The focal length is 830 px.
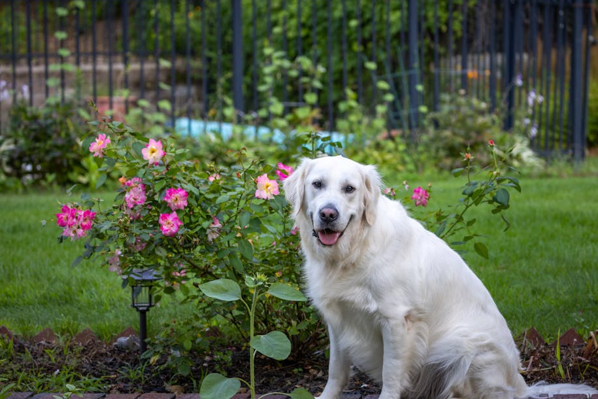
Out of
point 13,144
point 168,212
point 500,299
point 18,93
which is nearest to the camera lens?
point 168,212

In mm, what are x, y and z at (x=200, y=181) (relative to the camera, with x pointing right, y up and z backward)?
(-431, 78, -3669)

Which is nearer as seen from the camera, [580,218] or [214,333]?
[214,333]

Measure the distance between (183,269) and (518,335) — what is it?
1656 millimetres

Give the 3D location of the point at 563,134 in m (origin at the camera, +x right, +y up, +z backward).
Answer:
(3.60, 0.88, -11.25)

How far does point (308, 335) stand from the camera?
3808 mm

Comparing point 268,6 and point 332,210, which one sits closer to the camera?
point 332,210

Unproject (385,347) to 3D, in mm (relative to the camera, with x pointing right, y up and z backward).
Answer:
(318, -541, -3037)

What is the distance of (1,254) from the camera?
19.5ft

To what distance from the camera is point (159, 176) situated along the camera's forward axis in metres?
3.56

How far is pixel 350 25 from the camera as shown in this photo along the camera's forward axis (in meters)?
12.8

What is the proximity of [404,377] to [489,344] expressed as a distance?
34 centimetres

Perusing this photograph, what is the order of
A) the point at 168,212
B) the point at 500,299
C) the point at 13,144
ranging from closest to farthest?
the point at 168,212
the point at 500,299
the point at 13,144

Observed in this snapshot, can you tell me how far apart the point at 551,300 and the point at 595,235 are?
163 cm

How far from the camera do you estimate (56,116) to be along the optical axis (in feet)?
30.2

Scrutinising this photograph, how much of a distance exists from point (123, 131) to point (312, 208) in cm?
104

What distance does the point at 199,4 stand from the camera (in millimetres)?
17101

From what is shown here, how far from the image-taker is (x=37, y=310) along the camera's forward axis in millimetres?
4841

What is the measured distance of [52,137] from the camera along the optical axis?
29.2 ft

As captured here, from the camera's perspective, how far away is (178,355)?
3706mm

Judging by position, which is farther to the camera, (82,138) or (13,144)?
(13,144)

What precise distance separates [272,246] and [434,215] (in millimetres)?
794

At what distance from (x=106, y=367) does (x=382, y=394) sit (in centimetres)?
146
